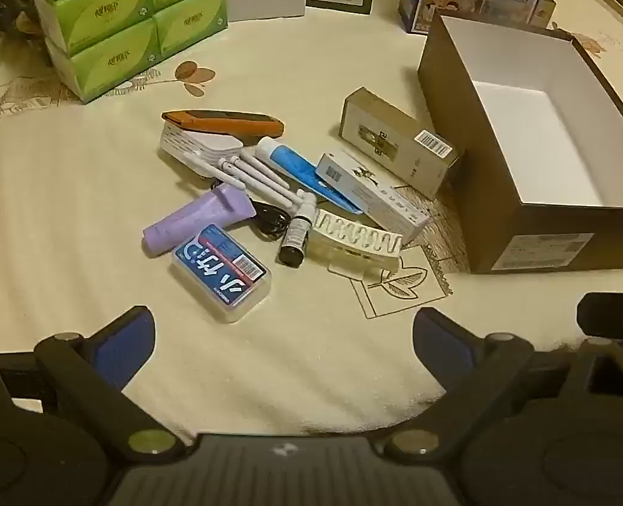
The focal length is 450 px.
The distance between the lens and the spot at x=415, y=253 is four hundred sixty-five millimetres.
The range from the camera to the spot at x=383, y=188 is four hundred sixty-eight millimetres.
Seen from the camera, of the spot at x=490, y=109 and the spot at x=619, y=288 the further one is the spot at x=490, y=109.
Between the spot at x=9, y=251 and the spot at x=550, y=188, the one closer to the camera is the spot at x=9, y=251.
The spot at x=492, y=256 lies at roughly four hundred twenty-five millimetres from the camera.
The 3D distance between the spot at x=415, y=253 and the spot at x=550, y=188 comes to two hundred thirty-four millimetres.
As the crow flies, the spot at x=9, y=251 to the spot at x=619, y=288 is seven hundred sixteen millimetres.
